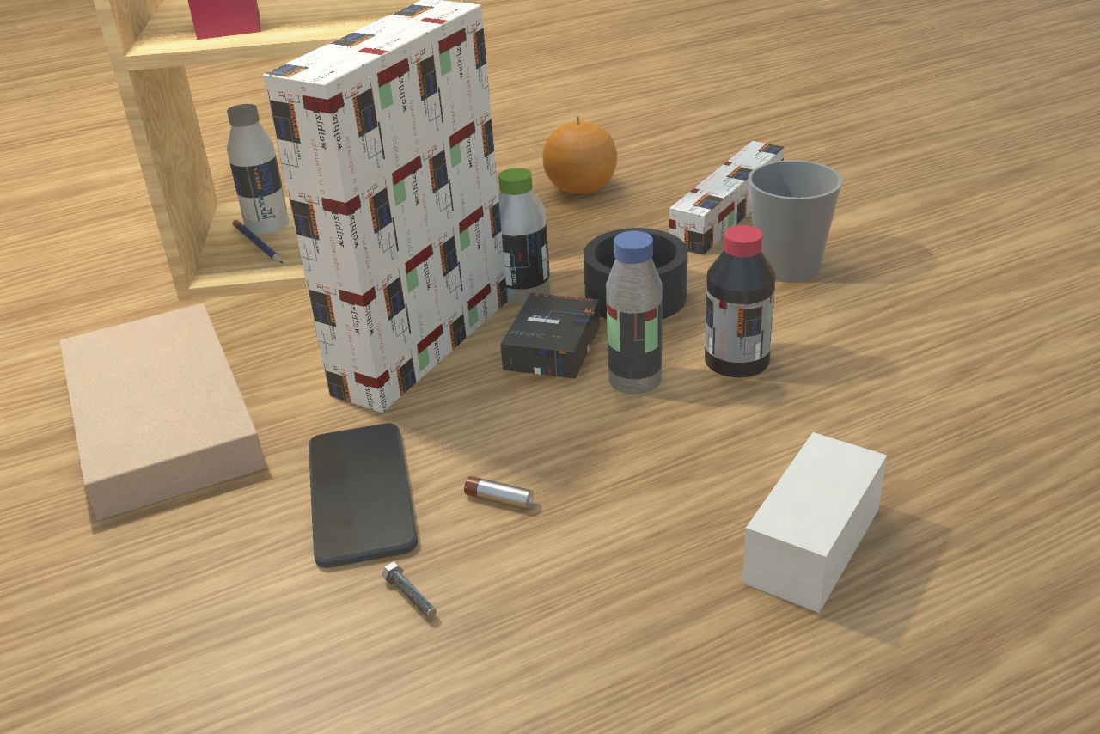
the box seen at 393,194 depth value: 836 mm
camera range to point 638,104: 1441 mm
viewer distance to the cup seen at 794,217: 986 mm
point 669,298 depth estimate: 985 mm
the bottle seen at 634,315 range from camera: 856 mm
point 2,192 minus point 696,273 depth: 257 mm
